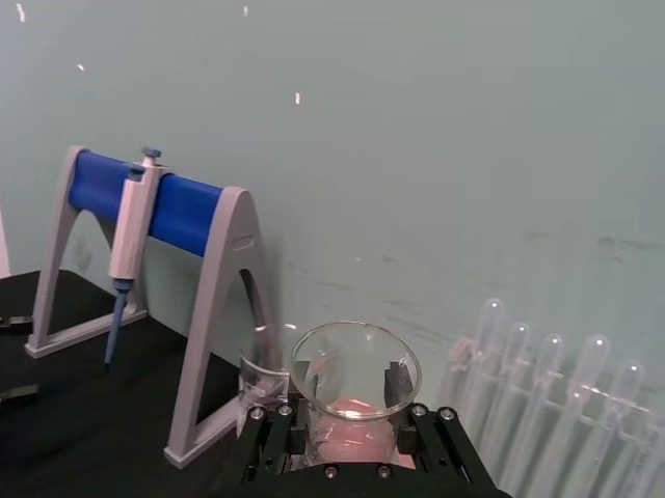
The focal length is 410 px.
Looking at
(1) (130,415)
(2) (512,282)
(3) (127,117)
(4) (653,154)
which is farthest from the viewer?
(3) (127,117)

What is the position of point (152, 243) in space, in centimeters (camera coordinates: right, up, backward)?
(-27.2, 0.9, -62.5)

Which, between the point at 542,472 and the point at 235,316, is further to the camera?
the point at 235,316

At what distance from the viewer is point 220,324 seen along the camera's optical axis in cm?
57.6

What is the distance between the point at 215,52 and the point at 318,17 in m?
0.15

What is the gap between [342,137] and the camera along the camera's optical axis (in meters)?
0.41

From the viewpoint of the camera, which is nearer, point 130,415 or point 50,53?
point 130,415

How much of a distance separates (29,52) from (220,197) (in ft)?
2.01

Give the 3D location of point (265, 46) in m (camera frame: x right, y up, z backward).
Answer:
(-0.068, 0.216, -0.432)

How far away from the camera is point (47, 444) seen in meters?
0.41

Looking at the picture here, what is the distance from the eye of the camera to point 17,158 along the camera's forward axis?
83.0cm

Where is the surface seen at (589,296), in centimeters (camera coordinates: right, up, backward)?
(20.1, -3.6, -31.3)

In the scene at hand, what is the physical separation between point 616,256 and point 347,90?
0.874ft

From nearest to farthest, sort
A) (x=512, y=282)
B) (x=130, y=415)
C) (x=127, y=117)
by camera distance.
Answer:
(x=512, y=282)
(x=130, y=415)
(x=127, y=117)

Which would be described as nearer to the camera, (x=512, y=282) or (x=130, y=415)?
(x=512, y=282)

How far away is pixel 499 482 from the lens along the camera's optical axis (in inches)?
15.39

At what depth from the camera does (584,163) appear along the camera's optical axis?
0.30 meters

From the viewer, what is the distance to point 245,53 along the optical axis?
449 millimetres

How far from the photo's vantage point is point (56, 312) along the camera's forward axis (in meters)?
0.65

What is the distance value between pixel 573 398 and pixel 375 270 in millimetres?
201

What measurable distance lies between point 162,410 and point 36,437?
121 mm

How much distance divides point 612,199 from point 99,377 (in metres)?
0.58

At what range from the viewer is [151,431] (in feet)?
1.45
